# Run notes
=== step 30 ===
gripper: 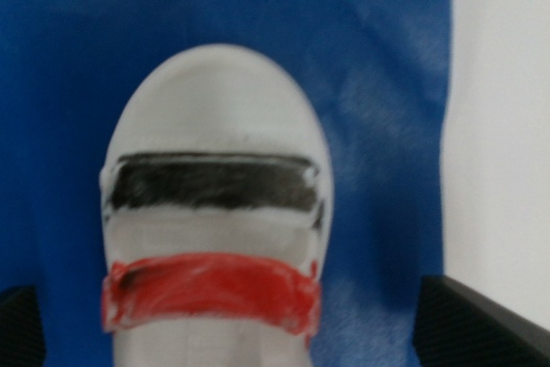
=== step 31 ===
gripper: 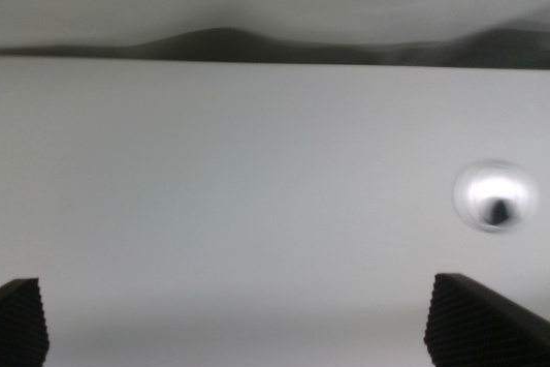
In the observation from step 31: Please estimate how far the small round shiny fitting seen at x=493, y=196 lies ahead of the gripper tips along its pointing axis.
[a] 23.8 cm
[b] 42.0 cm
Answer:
a
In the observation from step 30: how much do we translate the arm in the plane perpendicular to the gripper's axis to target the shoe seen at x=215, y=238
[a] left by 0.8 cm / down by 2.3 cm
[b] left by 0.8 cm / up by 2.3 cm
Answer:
b
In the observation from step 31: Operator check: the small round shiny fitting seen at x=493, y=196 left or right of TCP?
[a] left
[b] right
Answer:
b
